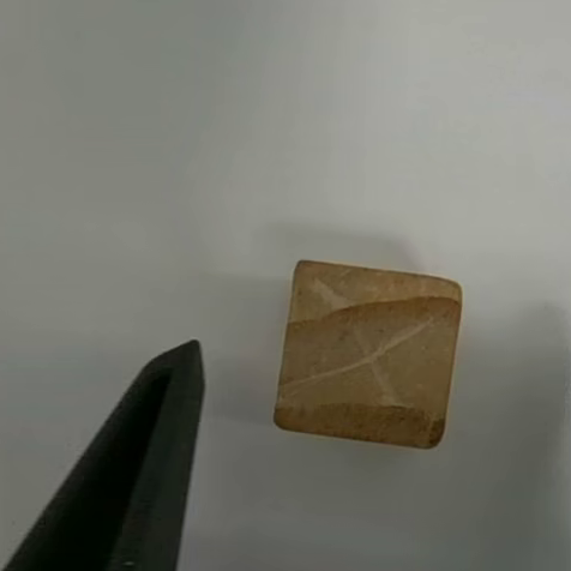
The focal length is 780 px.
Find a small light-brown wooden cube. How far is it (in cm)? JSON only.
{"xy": [370, 356], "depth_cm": 11.1}
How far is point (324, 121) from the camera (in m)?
0.145
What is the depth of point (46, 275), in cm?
14.8
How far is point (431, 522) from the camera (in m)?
0.143
